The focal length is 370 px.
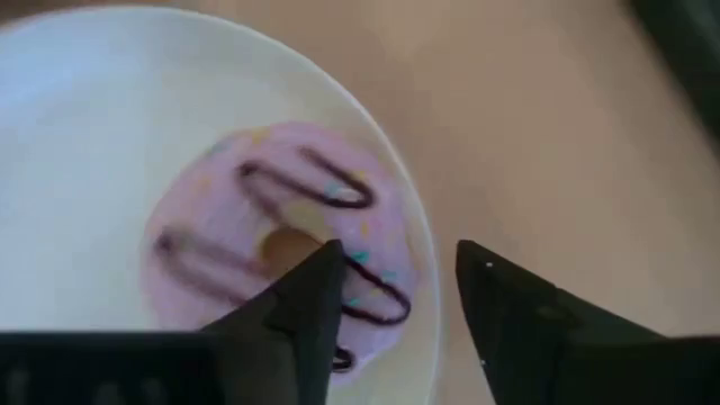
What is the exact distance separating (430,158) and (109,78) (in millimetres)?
120

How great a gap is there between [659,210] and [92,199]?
221mm

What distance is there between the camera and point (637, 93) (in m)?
0.154

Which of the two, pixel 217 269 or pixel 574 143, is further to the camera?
pixel 574 143

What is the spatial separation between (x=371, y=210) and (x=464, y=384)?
0.077 metres

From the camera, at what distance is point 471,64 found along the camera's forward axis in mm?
148

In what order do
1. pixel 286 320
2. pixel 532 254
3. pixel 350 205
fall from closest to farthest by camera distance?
pixel 286 320, pixel 350 205, pixel 532 254

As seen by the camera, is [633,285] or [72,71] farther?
[633,285]

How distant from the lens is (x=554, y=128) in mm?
149

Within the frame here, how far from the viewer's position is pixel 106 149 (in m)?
0.129

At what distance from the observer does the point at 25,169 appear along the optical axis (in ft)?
0.410

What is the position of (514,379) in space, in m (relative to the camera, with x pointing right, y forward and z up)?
(0.031, 0.073, -0.036)

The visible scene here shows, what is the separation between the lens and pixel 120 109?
0.129 metres

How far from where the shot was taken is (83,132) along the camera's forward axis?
12.8 centimetres

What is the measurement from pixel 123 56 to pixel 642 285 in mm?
216

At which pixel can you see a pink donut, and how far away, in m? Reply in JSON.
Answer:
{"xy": [225, 248], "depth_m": 0.115}

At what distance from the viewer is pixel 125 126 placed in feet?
0.426

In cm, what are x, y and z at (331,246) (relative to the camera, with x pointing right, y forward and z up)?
(-0.7, 9.8, -1.2)
